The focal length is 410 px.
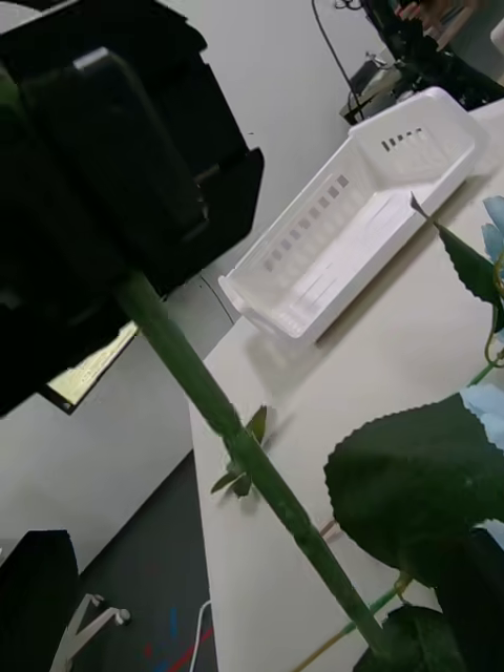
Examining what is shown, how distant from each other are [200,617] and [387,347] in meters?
1.610

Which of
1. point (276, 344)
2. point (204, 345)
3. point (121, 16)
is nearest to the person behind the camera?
point (121, 16)

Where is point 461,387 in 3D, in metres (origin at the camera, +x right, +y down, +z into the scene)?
(0.170, 0.040, 0.325)

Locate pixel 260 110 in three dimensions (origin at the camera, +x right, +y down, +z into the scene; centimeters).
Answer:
(7.5, -118.2, 213.7)

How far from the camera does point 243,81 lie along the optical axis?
6.831 feet

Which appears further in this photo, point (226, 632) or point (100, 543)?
point (100, 543)

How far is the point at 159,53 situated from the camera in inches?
3.83

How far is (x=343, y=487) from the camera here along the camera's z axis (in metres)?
0.210

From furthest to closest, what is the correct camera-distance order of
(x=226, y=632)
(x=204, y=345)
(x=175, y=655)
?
(x=204, y=345) → (x=175, y=655) → (x=226, y=632)

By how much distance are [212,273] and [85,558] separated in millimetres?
2082

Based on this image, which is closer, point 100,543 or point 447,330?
point 447,330

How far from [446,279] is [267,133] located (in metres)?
2.020

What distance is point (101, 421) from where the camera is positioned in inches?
98.68

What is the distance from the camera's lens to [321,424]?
0.438 m

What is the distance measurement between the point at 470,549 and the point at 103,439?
8.801 ft

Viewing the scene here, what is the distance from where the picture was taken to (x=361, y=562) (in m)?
0.292

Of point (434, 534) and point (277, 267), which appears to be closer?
point (434, 534)

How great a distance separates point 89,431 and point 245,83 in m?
2.135

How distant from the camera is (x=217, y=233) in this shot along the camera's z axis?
118mm

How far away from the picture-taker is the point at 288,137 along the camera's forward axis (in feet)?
7.232

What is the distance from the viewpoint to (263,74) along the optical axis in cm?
209.5

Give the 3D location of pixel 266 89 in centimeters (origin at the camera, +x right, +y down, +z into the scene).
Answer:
(10.1, -128.2, 211.7)

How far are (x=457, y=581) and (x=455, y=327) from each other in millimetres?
319
